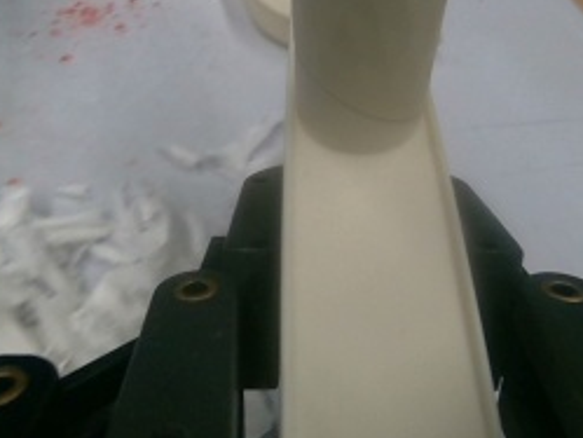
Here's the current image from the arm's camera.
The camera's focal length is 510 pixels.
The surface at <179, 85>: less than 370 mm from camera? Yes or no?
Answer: yes
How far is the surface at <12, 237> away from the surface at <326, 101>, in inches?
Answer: about 5.2 in
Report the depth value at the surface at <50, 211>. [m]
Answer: about 0.182 m
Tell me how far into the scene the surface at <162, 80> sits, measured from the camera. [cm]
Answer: about 22.7 cm
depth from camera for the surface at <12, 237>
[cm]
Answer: about 17.4 cm
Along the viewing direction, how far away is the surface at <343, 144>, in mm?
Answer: about 93 mm
